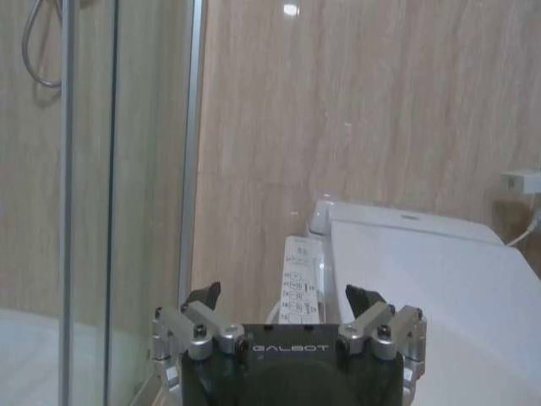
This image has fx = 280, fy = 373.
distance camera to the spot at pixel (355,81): 31 inches
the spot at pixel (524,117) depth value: 32 inches
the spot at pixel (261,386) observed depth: 4 inches
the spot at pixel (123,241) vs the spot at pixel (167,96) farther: the spot at pixel (167,96)
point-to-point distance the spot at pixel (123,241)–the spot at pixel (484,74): 40 inches
